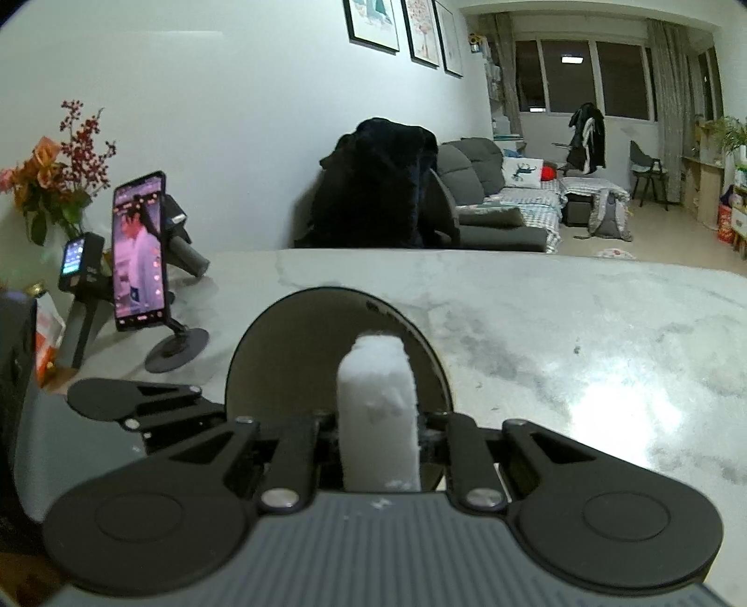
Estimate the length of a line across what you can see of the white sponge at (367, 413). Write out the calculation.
Real size ~ 2.0 cm
Edges: (337, 415), (418, 412)
Size in the image = sqrt((418 - 337)**2 + (415 - 412)**2) = 81 px
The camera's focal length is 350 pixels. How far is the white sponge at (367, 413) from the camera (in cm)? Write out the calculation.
Distance from the camera = focal length * real size / size in the image = 350 * 2.0 / 81 = 8.6 cm
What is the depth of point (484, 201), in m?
2.230
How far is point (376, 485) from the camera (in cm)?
7.9
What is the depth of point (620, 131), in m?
3.216
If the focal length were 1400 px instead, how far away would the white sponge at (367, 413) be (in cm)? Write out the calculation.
Distance from the camera = focal length * real size / size in the image = 1400 * 2.0 / 81 = 34.6 cm
